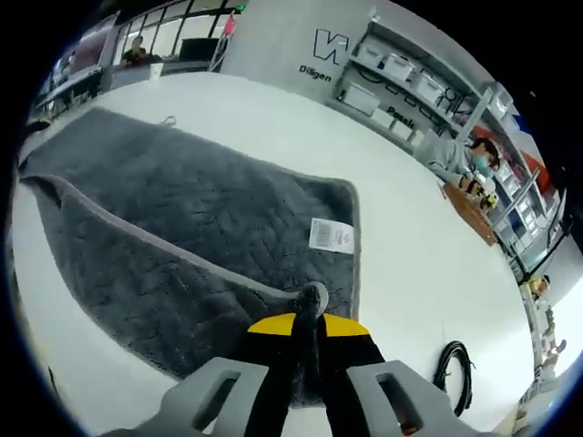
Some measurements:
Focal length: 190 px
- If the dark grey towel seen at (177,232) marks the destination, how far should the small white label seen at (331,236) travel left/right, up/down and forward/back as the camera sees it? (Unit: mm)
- left 131mm, up 5mm, back 53mm
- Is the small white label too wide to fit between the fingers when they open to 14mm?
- yes
